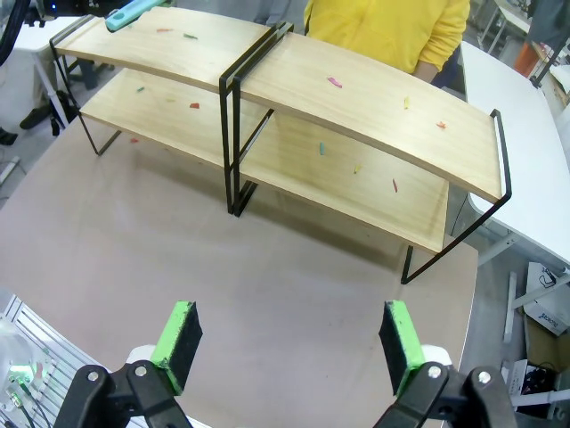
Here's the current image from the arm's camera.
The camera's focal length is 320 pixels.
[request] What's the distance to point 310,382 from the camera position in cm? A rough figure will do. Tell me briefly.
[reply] Depth: 55 centimeters.
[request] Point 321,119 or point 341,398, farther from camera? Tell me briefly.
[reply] Point 341,398 is the more distant one.
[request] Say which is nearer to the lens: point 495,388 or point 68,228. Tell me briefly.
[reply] It looks like point 495,388 is nearer.
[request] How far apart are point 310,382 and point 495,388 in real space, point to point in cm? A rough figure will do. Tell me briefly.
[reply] Looks like 54 centimeters.
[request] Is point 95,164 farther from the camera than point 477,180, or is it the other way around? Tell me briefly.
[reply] Farther: point 95,164
